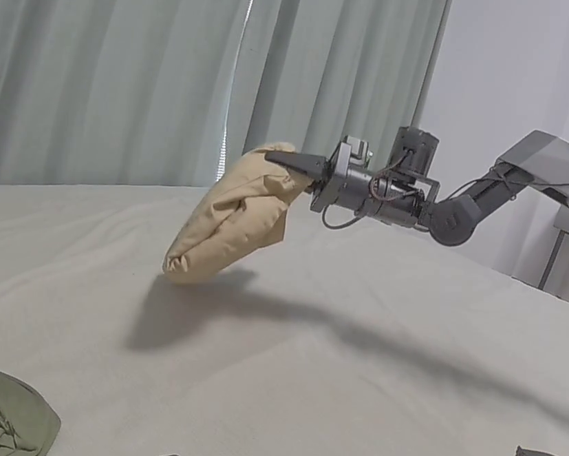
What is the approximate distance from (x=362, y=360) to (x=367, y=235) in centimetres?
74.6

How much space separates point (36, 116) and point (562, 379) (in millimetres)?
1462

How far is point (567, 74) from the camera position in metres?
1.80

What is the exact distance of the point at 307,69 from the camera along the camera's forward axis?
155.3 cm

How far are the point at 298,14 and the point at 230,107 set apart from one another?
48.5 centimetres

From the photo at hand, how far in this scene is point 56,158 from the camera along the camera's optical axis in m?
1.06

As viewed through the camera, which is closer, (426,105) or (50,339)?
(50,339)

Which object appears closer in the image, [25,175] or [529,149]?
[529,149]

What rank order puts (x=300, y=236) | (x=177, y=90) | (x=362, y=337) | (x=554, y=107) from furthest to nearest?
(x=554, y=107) > (x=177, y=90) > (x=300, y=236) > (x=362, y=337)

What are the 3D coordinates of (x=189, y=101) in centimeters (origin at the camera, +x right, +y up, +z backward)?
(-35.2, 46.4, -129.4)

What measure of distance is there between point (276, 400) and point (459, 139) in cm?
214.2

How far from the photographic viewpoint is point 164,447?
0.870 ft

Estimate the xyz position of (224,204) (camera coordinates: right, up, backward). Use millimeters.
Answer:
(-64, 25, -384)

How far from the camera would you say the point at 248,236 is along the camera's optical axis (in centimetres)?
37.0

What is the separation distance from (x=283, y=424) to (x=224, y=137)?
127.8cm

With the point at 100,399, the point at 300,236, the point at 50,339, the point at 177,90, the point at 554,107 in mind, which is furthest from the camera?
the point at 554,107

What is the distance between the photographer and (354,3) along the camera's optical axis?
158.1 cm

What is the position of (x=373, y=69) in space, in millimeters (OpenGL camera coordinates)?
(454, 857, -1820)

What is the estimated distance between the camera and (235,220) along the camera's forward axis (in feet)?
1.22

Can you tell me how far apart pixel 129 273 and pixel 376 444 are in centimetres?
44.9

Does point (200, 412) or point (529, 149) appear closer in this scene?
point (200, 412)

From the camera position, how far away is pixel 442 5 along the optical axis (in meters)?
1.99

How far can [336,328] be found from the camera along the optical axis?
20.39 inches
